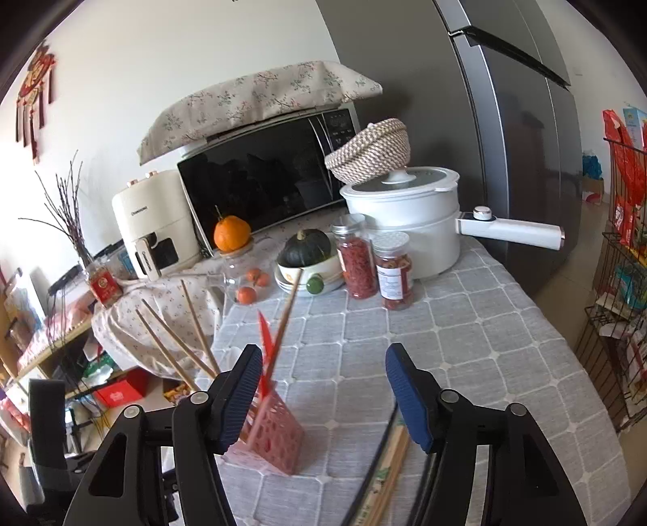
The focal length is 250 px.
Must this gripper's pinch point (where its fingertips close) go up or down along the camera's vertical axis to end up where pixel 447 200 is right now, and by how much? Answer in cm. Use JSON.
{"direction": "up", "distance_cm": 17.8}

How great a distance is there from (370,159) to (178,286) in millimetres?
555

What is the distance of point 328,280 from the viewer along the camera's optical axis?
46.9 cm

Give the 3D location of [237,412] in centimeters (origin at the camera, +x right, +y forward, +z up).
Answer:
(-3.2, 7.9, -4.7)

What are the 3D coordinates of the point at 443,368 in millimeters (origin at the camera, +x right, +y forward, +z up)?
(155, 286, -109)

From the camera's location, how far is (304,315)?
0.461 metres

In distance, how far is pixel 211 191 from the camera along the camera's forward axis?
20.12 inches

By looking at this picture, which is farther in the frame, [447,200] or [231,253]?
[231,253]

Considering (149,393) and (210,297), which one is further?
(149,393)

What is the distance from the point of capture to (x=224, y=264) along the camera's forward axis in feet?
1.721

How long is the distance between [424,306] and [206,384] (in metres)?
0.388

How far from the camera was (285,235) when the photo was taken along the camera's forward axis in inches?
25.38

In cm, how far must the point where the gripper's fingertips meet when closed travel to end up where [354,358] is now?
23.3

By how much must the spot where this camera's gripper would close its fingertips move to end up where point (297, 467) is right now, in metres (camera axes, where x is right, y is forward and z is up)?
(-0.033, 0.095, -0.170)

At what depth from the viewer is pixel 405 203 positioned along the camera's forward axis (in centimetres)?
36.1

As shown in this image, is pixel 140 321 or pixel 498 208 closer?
pixel 498 208

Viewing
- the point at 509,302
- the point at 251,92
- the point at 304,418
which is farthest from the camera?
the point at 251,92

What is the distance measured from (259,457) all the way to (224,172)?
1.824 feet

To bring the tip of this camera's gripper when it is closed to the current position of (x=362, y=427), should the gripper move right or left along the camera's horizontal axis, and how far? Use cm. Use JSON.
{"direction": "right", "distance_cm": 4.3}

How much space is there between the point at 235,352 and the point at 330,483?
0.286 m

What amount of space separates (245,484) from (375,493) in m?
0.149

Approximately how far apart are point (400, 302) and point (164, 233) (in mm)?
597

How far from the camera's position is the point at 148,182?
1.608 feet

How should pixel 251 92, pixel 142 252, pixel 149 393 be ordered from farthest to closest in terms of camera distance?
pixel 149 393 > pixel 142 252 > pixel 251 92

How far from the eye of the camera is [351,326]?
406 mm

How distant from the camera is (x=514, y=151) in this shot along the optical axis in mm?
365

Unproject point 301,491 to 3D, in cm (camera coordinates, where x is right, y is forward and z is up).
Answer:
(-2.5, 19.8, -22.0)
